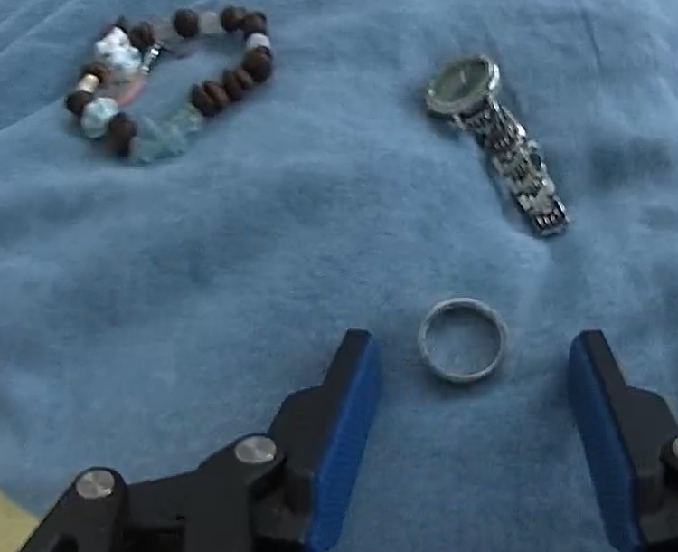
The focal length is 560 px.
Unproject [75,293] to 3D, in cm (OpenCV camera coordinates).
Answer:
(-6.9, 0.7, 13.3)

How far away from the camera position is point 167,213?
0.141m

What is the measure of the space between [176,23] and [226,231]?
0.269ft

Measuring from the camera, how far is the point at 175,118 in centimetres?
15.3

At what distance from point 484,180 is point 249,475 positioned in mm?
99

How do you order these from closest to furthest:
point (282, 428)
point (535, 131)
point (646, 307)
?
point (282, 428)
point (646, 307)
point (535, 131)

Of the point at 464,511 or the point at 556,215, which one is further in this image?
the point at 556,215

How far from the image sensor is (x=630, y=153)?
0.468ft

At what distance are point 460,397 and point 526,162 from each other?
0.223 ft

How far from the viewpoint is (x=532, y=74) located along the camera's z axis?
0.156 meters

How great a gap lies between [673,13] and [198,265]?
0.191m

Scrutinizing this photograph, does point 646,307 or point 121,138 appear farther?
point 121,138

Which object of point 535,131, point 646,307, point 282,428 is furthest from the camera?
point 535,131

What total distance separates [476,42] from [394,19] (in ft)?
0.094

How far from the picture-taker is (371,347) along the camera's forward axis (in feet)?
0.380

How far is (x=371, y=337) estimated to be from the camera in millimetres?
120

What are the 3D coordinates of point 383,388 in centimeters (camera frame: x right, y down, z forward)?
(0.9, 2.5, 12.2)

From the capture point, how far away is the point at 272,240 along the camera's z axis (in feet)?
0.449

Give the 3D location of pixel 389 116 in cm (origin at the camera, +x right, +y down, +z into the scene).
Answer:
(1.3, -4.5, 15.2)

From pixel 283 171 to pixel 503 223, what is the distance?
0.194 feet

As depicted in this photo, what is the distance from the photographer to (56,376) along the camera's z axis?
0.125 meters

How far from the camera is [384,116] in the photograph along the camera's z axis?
0.152 m

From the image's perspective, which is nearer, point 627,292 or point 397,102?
point 627,292
